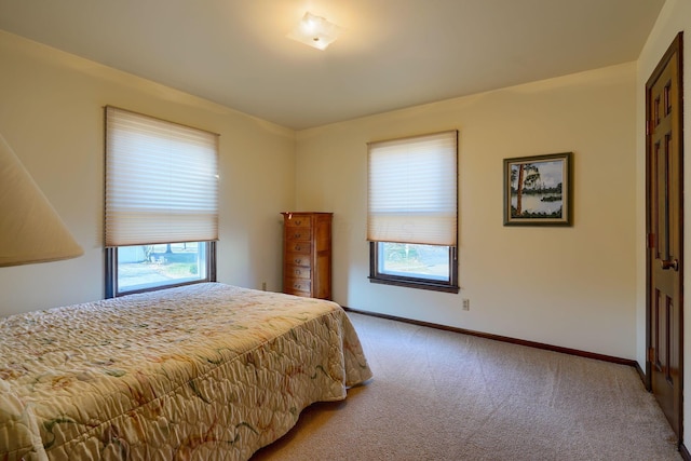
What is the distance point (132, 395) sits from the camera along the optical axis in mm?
1295

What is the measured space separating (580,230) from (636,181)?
55 cm

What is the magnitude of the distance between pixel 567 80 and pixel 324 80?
219 cm

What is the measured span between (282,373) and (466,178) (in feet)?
8.76

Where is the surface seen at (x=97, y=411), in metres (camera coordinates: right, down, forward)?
(-0.87, 0.64, 1.19)

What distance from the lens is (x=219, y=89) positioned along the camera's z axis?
337 centimetres

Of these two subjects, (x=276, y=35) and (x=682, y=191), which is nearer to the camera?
(x=682, y=191)

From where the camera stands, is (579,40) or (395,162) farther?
(395,162)

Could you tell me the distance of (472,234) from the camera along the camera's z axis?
3545 millimetres

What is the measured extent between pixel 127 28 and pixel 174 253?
6.75 ft

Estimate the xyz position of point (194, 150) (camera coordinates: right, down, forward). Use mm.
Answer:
(-1583, -840, 3568)

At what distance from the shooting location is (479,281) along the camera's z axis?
3.51 metres

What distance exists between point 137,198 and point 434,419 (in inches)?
119

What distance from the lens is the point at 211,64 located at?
2.85 metres

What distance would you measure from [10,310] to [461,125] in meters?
4.17

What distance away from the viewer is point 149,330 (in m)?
1.87

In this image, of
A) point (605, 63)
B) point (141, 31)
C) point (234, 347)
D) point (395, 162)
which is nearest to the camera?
point (234, 347)

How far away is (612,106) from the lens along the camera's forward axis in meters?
2.87

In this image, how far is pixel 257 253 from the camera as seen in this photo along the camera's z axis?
433 cm

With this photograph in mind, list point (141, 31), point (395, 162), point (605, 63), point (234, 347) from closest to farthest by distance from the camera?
point (234, 347) → point (141, 31) → point (605, 63) → point (395, 162)

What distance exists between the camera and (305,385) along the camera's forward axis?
2.08 metres

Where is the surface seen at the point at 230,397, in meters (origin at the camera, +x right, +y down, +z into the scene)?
(-0.55, 0.80, 1.63)

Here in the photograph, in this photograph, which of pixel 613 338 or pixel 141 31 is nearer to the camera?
pixel 141 31
